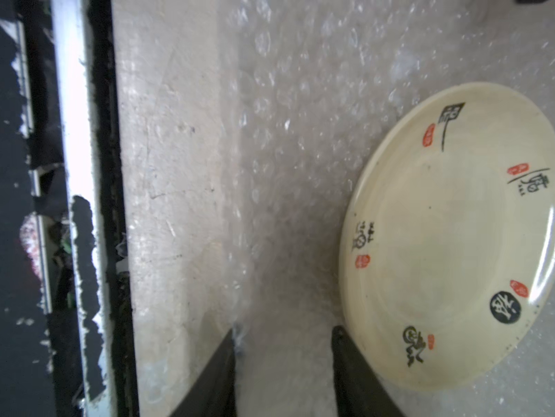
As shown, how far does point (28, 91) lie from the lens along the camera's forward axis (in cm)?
8.4

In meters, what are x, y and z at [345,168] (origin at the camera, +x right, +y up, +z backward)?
(0.034, 0.018, -0.115)

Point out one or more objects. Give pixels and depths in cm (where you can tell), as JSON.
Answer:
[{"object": "cream round plate", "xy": [451, 235], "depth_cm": 13.2}, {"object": "clear bubbly plastic sheet", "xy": [297, 145]}]

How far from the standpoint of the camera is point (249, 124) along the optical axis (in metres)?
0.103

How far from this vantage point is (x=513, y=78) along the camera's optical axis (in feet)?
0.439

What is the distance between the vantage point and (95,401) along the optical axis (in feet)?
0.333

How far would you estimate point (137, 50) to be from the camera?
0.089 metres

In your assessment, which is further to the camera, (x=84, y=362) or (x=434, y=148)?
(x=434, y=148)

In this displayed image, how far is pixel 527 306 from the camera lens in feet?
0.462

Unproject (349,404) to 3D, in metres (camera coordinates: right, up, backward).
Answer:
(0.021, -0.052, -0.066)

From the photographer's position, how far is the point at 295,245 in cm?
11.4

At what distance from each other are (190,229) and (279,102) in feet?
0.212

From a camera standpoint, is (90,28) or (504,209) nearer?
(90,28)

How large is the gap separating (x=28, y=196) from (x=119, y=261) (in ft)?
0.119

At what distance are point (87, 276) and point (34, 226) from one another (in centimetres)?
2.4

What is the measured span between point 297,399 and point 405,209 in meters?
0.112

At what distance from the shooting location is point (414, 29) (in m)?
0.114

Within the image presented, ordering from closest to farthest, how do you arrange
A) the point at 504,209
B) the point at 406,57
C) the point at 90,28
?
1. the point at 90,28
2. the point at 406,57
3. the point at 504,209
